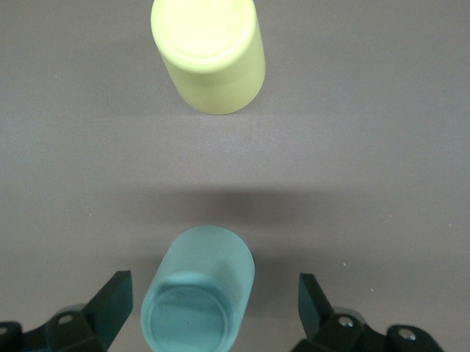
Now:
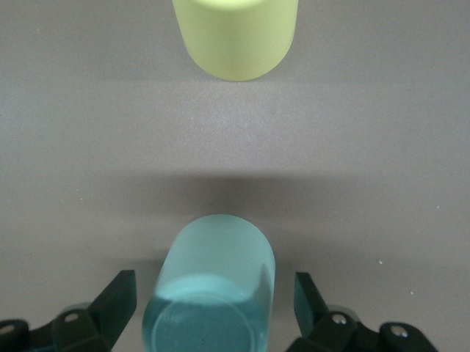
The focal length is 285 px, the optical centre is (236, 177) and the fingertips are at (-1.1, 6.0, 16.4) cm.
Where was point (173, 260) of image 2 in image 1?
[166, 263]
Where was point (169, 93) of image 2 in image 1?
[163, 125]
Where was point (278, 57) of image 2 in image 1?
[252, 95]
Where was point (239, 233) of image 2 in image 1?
[223, 241]
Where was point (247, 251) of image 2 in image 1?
[226, 255]
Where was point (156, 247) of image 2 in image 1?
[153, 254]
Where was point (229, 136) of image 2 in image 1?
[213, 160]
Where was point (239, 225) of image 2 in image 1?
[223, 235]
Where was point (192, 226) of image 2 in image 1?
[183, 235]
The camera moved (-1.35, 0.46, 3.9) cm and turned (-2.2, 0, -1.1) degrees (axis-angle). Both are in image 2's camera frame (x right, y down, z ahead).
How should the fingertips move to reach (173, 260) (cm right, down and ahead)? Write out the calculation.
In image 1: (166, 263)
Lens distortion: small
Without the rotation = (166, 263) rotated by (2.2, 0, 1.1) degrees = (165, 250)
Parallax in y = 250 - 260 = -10 px
Pixels from centre = 250 - 177 = 73 px
Depth = (focal length × move down - pixels from centre × move ahead) / parallax = (285 × 0.46 - 73 × 3.9) / (-10) = (131.1 - 284.7) / (-10) = -153.6 / (-10) = 15.4 cm
Right of the camera = (x - centre x) × depth / focal length = (173 - 236) × 15.4 / 285 = -3.4 cm
Down from the camera = (y - centre y) × depth / focal length = (260 - 177) × 15.4 / 285 = 4.5 cm
Offset = (right, down, depth) - fingertips = (-3.4, 4.5, 15.4) - (-1.1, 6.0, 16.4) = (-2.3, -1.5, -1.0) cm
Between the fingers? maybe
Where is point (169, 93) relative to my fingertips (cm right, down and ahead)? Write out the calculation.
In image 1: (163, 125)
Lens distortion: small
Without the rotation = (163, 125) rotated by (2.2, 0, 1.1) degrees = (164, 112)
Parallax in y = 112 - 93 = 19 px
Pixels from centre = 112 - 177 = -65 px
Depth = (focal length × move down - pixels from centre × move ahead) / parallax = (285 × 0.46 - (-65) × 3.9) / 19 = (131.1 - (-253.5)) / 19 = 384.6 / 19 = 20.2 cm
Right of the camera = (x - centre x) × depth / focal length = (169 - 236) × 20.2 / 285 = -4.7 cm
Down from the camera = (y - centre y) × depth / focal length = (93 - 177) × 20.2 / 285 = -6.0 cm
Offset = (right, down, depth) - fingertips = (-4.7, -6.0, 20.2) - (-1.1, 6.0, 16.4) = (-3.6, -12.0, 3.8) cm
Between the fingers? no
